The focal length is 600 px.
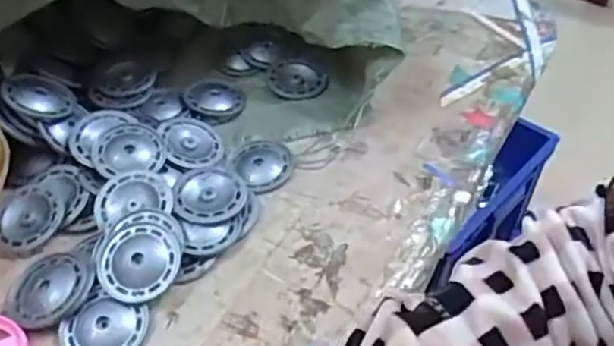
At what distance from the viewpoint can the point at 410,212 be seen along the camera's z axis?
18.77 inches

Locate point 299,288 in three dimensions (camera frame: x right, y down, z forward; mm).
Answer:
(-5, 82, 432)

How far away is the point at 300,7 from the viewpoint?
0.55m

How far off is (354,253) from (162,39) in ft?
1.07

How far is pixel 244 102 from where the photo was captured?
1.896ft

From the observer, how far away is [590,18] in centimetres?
227.4

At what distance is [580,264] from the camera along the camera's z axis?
0.30 m

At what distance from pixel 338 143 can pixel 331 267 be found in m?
0.13

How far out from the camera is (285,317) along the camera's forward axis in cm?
41.6

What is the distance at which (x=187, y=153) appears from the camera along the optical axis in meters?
0.51

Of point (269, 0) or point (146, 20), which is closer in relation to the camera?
point (269, 0)

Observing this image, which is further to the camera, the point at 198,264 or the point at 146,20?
the point at 146,20

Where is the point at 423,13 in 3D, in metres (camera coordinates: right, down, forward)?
(0.136, -0.185, 0.698)

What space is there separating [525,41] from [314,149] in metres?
0.28

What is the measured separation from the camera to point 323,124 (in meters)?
0.55

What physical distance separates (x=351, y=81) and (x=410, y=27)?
13.6 centimetres

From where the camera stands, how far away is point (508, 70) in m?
0.60

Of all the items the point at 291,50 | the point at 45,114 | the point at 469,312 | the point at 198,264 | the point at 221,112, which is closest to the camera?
the point at 469,312

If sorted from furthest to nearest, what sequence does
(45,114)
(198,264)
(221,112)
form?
(221,112), (45,114), (198,264)

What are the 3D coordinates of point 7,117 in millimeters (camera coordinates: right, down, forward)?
(-249, -46, 496)

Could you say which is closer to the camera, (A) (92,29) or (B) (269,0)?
(B) (269,0)

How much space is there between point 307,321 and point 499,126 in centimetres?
25.5

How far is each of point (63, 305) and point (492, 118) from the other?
387 millimetres
